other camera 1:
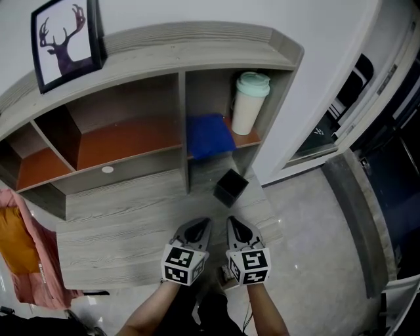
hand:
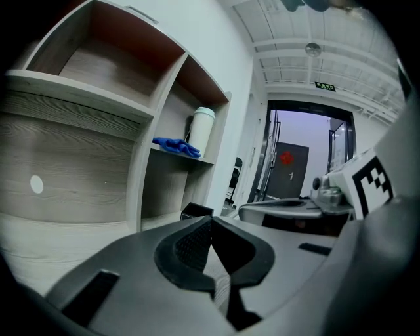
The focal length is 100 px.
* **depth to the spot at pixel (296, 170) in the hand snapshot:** 9.9 feet
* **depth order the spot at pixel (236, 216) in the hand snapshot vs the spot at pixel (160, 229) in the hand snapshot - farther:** The spot at pixel (236, 216) in the hand snapshot
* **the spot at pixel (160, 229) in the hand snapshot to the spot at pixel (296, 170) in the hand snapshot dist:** 14.7 feet
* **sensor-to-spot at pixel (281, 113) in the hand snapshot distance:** 8.2 feet
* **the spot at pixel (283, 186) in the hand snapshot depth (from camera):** 10.7 feet
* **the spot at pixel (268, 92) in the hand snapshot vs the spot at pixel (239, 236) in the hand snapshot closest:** The spot at pixel (239, 236) in the hand snapshot
